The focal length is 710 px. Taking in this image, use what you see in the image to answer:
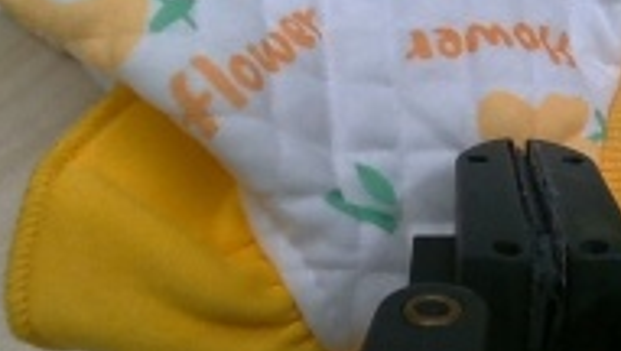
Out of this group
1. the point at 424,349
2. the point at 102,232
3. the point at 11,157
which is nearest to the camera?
the point at 424,349

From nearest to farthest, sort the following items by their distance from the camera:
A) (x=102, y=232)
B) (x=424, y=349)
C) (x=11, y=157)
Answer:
1. (x=424, y=349)
2. (x=102, y=232)
3. (x=11, y=157)

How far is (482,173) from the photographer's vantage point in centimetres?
8.9

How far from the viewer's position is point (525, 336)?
0.075 metres

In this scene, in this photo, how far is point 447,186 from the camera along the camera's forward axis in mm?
95

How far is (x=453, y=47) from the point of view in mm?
98

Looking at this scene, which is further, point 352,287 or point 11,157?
point 11,157

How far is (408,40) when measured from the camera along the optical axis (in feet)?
0.321

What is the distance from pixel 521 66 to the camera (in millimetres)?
99

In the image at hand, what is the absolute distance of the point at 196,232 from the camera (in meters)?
0.101

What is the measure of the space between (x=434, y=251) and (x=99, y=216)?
0.127 ft

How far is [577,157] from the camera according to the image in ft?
0.300

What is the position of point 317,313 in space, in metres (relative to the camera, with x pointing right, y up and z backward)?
(0.001, -0.018, -0.093)

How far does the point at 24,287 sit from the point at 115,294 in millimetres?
14

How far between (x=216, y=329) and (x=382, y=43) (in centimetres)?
4.3

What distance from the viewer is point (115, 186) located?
3.47 inches

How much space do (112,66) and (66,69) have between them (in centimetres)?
6.1

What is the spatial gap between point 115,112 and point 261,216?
0.070 ft

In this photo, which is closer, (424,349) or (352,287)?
(424,349)

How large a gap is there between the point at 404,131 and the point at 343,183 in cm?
1.1

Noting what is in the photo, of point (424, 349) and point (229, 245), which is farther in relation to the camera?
point (229, 245)

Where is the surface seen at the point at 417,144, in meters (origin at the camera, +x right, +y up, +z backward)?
(0.015, 0.004, -0.096)

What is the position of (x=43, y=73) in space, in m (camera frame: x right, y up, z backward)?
(-0.050, 0.020, -0.149)
